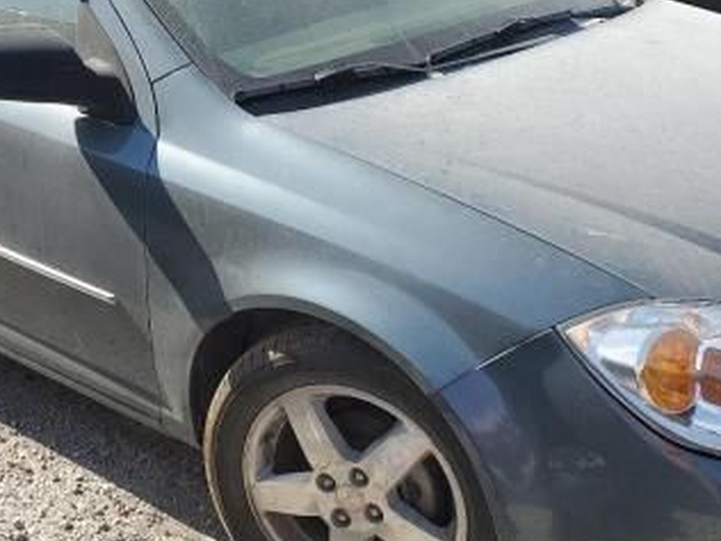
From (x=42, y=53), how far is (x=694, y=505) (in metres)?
1.52

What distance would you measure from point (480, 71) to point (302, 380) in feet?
2.71

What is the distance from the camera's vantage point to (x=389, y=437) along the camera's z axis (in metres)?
2.49

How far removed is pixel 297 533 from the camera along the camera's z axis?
274 cm

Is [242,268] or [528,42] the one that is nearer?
[242,268]

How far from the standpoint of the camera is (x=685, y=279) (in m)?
2.23

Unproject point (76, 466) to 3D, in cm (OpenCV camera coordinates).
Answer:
(-74, 51, 334)

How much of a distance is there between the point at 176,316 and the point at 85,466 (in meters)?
0.80

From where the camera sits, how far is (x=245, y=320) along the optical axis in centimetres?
267

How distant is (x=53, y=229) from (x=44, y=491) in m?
0.73

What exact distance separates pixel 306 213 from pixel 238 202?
0.16m

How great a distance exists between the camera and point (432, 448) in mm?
2421

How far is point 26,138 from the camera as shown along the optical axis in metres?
2.91

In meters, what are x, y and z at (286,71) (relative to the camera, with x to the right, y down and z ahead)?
(-0.16, -0.42, 2.75)

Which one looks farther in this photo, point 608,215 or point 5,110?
point 5,110

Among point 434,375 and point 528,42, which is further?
point 528,42

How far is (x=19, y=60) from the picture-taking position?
8.54 ft

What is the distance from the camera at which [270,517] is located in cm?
273

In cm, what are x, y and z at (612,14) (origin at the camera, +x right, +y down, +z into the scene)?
(65, -65, 338)

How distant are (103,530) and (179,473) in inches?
11.2

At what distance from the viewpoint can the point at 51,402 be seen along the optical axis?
3651 millimetres
